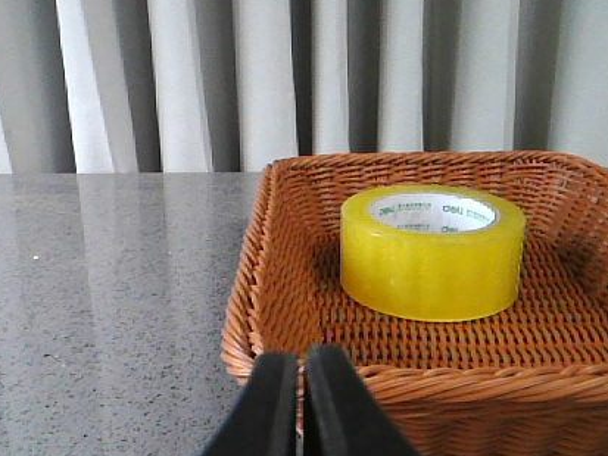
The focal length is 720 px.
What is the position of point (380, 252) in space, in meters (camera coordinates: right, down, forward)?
(0.044, 0.014, 0.413)

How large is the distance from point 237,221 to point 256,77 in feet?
0.662

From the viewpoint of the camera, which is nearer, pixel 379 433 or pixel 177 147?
pixel 379 433

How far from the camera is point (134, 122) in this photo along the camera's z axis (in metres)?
0.785

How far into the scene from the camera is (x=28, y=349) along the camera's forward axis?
0.422m

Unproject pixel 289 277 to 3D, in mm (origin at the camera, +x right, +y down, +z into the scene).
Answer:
(-8, 28, 406)

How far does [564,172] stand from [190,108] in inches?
15.45

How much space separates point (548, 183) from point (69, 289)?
0.357m

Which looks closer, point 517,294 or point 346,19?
point 517,294

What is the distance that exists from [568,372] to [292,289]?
0.578 ft

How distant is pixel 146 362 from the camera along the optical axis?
40.3 centimetres

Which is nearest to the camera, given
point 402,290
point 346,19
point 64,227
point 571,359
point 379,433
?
point 379,433

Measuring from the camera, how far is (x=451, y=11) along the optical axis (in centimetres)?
74.1

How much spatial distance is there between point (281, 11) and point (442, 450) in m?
0.544

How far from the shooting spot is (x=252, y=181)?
73.9 cm

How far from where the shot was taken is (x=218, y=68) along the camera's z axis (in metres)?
0.771

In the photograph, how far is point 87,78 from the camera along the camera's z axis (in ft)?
2.420

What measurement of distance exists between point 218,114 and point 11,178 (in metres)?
0.228

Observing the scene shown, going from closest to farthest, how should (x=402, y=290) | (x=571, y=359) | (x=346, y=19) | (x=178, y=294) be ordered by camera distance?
1. (x=571, y=359)
2. (x=402, y=290)
3. (x=178, y=294)
4. (x=346, y=19)

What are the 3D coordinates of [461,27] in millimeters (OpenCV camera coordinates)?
(162, -206, 737)

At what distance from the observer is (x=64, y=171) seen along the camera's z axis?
0.819 m

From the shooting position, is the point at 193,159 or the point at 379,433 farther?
the point at 193,159

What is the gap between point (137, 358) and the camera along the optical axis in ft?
1.341
